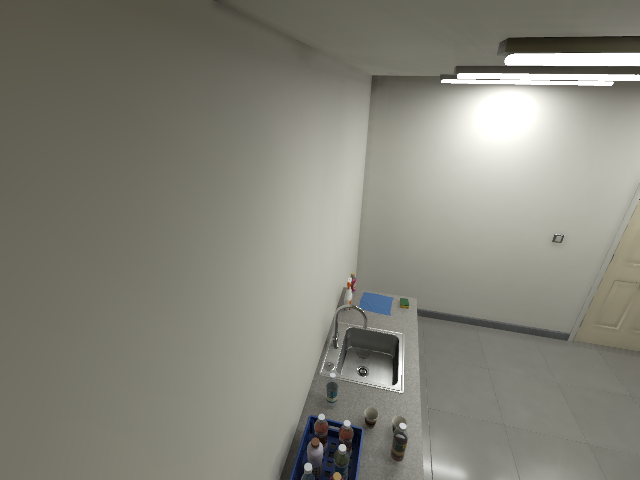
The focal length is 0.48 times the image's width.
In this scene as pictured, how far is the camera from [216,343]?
2.294 ft

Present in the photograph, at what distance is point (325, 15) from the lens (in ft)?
2.084

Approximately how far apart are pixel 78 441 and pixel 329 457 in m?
1.364

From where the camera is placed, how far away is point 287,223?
107.5 cm

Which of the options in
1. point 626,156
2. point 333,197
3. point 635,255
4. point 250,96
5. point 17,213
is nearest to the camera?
point 17,213

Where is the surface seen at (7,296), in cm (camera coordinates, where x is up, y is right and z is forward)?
(-5.3, -29.5, 29.8)

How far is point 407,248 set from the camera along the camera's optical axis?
3546mm

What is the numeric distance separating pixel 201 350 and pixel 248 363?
0.922 ft

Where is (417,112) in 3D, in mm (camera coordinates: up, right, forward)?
(1195, 914, 2963)

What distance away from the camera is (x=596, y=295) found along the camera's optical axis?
325.2 centimetres

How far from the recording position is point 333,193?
180.8 cm

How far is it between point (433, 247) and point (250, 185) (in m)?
3.055

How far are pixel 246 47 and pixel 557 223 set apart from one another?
3.436m

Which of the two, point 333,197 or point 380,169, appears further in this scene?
point 380,169

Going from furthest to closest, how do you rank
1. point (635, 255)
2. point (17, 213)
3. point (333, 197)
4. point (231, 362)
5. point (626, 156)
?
point (635, 255), point (626, 156), point (333, 197), point (231, 362), point (17, 213)

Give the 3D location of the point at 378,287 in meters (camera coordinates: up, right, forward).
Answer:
(-0.578, 0.712, 3.847)

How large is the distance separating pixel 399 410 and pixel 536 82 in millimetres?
2566

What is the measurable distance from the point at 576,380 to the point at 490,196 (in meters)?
1.942

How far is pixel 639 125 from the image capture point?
2.602 m

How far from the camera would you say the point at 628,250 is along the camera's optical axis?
9.864 feet

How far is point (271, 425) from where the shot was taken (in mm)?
1183

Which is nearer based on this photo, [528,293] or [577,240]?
[577,240]

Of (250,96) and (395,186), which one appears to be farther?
(395,186)
